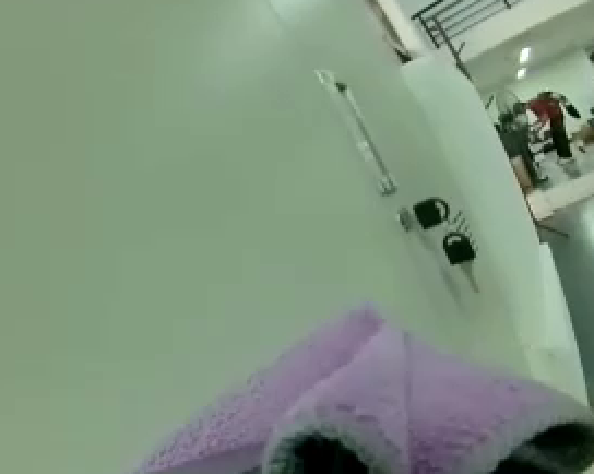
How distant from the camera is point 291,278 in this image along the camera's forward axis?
138 mm

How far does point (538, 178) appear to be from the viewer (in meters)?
3.762

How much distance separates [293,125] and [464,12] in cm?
665.6

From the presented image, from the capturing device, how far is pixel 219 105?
0.479ft

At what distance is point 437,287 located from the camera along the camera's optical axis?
0.827 ft

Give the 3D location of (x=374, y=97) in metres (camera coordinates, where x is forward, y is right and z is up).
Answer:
(0.311, 0.073, 0.139)

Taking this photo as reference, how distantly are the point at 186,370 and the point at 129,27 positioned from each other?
0.137m

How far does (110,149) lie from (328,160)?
0.126 meters

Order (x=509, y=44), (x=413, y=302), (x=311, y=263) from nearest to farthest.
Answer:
(x=311, y=263) < (x=413, y=302) < (x=509, y=44)

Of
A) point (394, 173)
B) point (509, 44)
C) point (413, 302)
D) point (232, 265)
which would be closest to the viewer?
point (232, 265)

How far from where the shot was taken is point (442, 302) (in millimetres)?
247

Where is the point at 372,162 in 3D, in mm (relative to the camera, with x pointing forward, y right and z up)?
(244, 56, 57)

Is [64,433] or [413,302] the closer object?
[64,433]

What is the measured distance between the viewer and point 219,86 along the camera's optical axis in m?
0.151

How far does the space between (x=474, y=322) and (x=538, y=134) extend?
5.459 meters

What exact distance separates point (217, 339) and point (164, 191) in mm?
53

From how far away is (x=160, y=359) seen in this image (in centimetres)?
8.7

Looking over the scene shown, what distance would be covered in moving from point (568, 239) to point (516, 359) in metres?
2.058

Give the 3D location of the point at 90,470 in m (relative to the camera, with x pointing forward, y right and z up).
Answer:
(0.062, -0.052, -0.054)

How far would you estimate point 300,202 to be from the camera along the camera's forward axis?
16.2 centimetres

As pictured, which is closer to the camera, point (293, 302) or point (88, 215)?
point (88, 215)

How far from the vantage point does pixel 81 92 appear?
0.100 meters

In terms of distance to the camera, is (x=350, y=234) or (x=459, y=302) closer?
(x=350, y=234)
